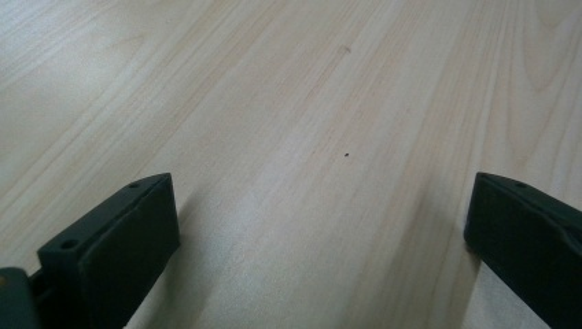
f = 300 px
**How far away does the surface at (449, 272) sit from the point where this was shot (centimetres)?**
9.2 cm.

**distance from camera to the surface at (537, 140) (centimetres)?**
11.5 cm.

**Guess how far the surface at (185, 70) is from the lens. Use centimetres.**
12.9 cm.

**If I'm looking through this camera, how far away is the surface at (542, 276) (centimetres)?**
6.5 cm.

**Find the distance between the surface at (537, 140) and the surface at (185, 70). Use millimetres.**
146 mm.

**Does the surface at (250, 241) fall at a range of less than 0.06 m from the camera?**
No.

